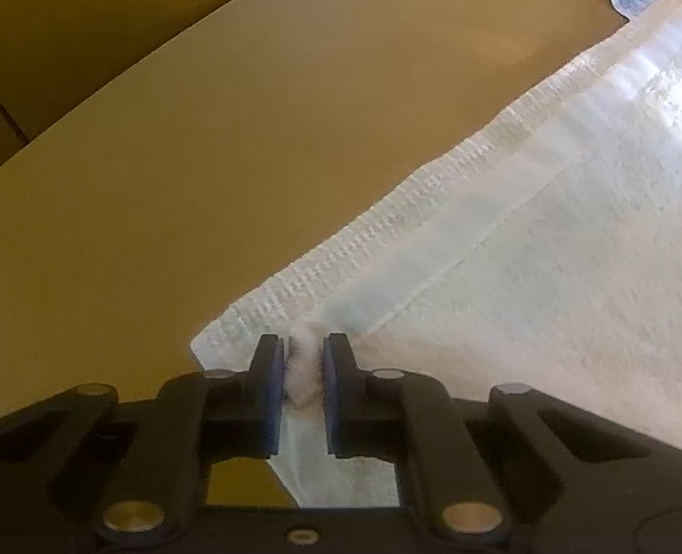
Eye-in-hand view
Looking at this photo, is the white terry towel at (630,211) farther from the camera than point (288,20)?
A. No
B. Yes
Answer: A.
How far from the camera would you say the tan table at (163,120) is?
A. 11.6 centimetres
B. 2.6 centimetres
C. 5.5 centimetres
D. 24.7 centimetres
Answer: D.
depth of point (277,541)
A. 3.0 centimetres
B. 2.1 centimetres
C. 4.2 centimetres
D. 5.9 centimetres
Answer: D.
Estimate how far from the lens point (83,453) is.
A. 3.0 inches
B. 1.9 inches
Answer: A.
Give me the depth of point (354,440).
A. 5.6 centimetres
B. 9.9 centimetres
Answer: B.
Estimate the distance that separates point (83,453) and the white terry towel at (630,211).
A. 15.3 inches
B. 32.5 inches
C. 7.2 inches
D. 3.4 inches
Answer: C.
